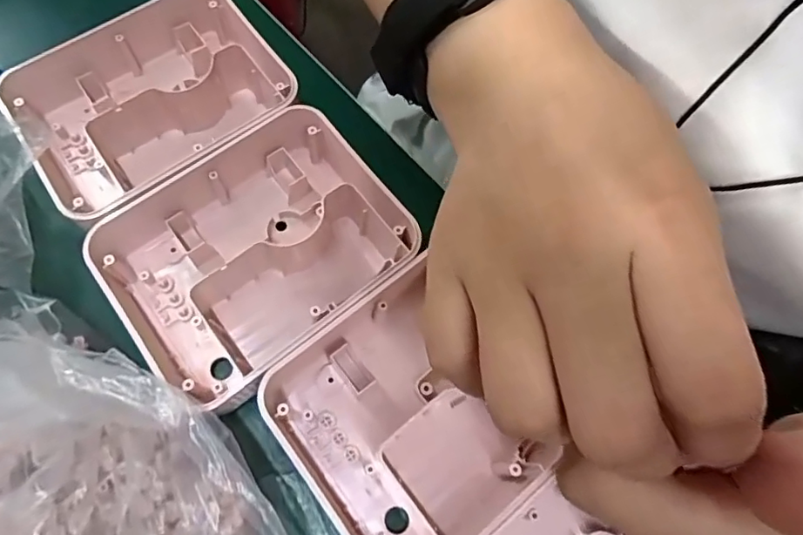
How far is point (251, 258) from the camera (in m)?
0.238
